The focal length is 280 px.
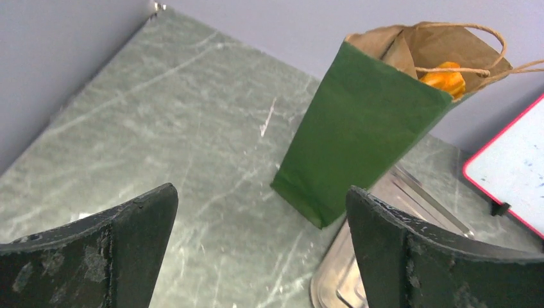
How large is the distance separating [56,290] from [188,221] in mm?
317

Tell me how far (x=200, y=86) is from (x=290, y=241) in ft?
1.010

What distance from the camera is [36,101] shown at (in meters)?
0.361

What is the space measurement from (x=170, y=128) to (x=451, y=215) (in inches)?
22.08

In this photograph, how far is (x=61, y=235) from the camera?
0.077m

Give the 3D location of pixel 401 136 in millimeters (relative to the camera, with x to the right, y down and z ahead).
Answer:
(128, -19, 269)

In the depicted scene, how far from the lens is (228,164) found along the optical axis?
439 mm

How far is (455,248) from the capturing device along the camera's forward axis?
2.63 inches

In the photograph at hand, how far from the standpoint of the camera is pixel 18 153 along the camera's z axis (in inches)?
13.76

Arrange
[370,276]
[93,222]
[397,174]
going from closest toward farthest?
1. [93,222]
2. [370,276]
3. [397,174]

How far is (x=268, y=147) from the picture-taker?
1.590ft

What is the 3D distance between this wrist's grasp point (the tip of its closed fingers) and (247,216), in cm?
26.9

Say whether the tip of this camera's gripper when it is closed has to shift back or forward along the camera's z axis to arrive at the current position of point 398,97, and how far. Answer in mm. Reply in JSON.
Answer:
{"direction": "forward", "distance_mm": 98}

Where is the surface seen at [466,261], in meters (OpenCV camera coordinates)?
(0.040, 0.022, 0.056)

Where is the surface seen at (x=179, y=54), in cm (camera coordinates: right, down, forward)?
(-17.3, -18.9, 51.8)

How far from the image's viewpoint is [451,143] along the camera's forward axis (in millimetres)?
702

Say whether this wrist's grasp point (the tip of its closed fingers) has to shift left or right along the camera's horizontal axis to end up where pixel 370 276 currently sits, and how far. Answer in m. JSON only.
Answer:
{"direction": "right", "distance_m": 0.046}

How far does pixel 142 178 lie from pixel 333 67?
0.288 meters

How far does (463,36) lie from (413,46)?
5.8 cm

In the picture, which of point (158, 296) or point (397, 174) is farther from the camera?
point (397, 174)

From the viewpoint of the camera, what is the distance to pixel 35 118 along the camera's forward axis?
366 mm

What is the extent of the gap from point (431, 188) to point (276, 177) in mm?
376

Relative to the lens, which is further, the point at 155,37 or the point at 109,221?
the point at 155,37

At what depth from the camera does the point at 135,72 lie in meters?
0.462

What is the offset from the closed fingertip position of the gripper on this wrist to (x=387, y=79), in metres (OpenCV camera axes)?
(0.108, -0.084, 0.092)

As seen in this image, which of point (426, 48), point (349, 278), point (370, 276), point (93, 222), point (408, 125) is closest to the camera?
point (93, 222)

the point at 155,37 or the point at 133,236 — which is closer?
the point at 133,236
